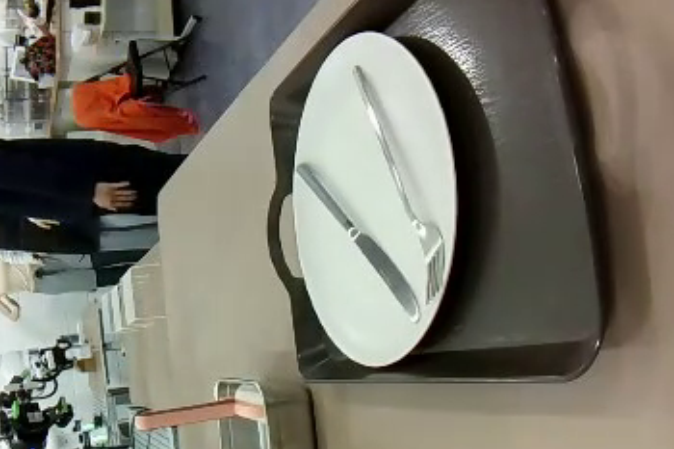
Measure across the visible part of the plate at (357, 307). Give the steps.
True size ≈ 25.5 cm
Edge pixels: (374, 33), (374, 365)
Size in the image = 365 − 33 = 332 px
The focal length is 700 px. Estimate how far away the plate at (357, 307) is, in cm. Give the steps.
Distance from the camera = focal length × true size / size in the image = 700 × 25.5 / 332 = 53.8 cm
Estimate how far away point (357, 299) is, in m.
0.567
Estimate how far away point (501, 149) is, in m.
0.402
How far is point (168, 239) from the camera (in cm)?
128.6
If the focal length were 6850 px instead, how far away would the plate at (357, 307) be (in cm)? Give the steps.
Distance from the camera = focal length × true size / size in the image = 6850 × 25.5 / 332 = 526.1 cm
